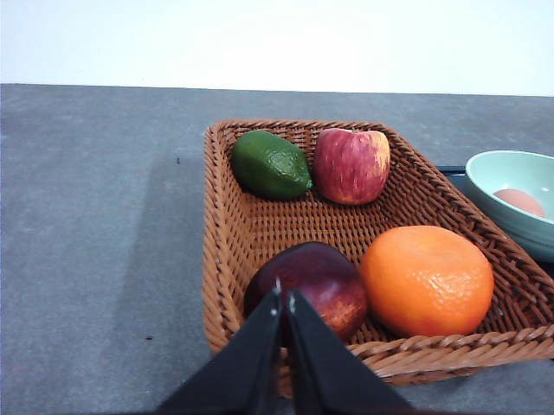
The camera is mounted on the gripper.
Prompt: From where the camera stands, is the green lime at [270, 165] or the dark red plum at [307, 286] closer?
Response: The dark red plum

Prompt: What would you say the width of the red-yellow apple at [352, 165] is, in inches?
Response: ~2.6 in

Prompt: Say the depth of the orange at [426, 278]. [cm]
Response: ~21.7 cm

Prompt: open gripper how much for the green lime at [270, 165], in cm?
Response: ~5.7 cm

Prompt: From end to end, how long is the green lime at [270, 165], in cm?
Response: ~8.2 cm

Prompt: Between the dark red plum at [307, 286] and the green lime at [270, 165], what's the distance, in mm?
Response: ~167 mm

